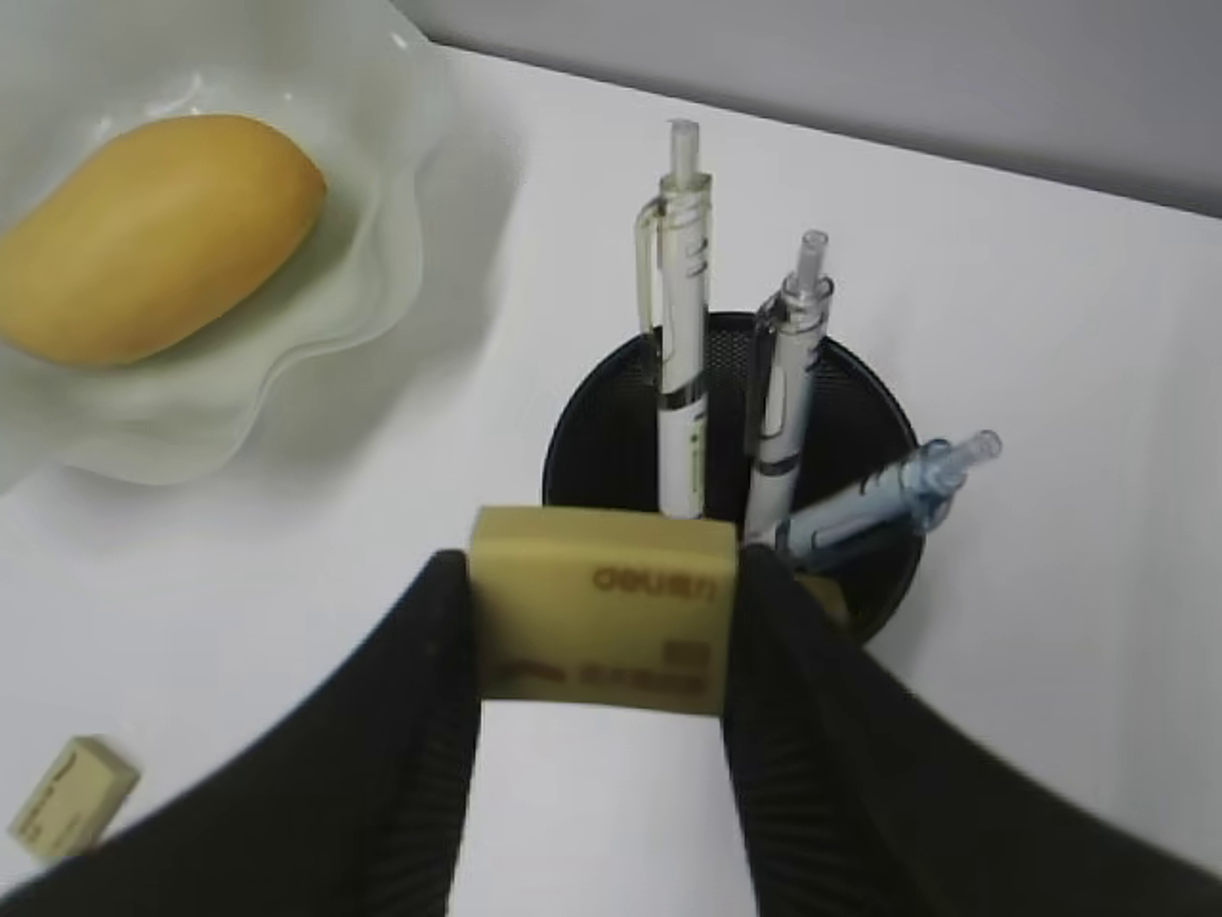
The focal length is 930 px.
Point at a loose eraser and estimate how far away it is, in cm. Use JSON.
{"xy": [71, 797], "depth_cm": 28.5}
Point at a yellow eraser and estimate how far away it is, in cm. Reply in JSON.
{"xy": [600, 614], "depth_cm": 10.7}
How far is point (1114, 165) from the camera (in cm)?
30.9
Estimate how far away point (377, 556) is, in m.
0.306
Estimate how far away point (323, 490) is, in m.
0.314
